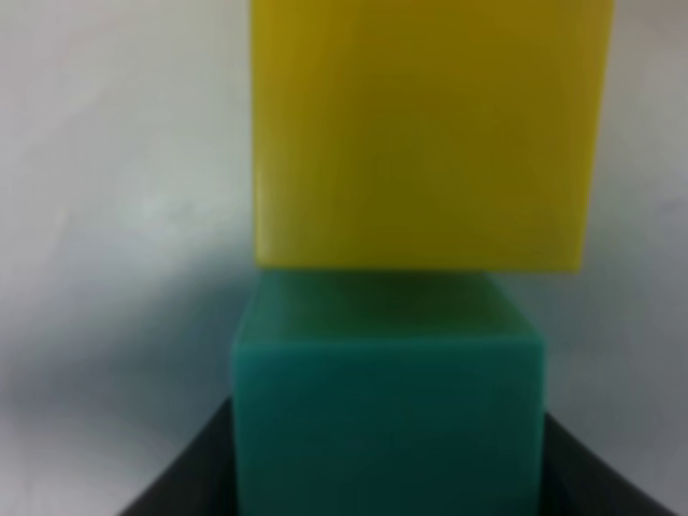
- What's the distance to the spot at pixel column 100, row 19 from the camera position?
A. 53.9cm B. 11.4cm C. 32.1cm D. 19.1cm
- B
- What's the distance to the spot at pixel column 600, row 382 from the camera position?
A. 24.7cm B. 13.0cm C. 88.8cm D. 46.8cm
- B
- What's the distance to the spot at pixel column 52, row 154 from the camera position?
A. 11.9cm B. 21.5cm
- A
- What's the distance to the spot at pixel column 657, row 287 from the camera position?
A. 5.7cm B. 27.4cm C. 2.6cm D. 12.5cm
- D
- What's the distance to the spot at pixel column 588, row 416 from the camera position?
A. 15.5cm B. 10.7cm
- B
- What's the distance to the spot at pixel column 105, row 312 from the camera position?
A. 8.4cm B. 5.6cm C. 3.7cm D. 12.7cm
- D
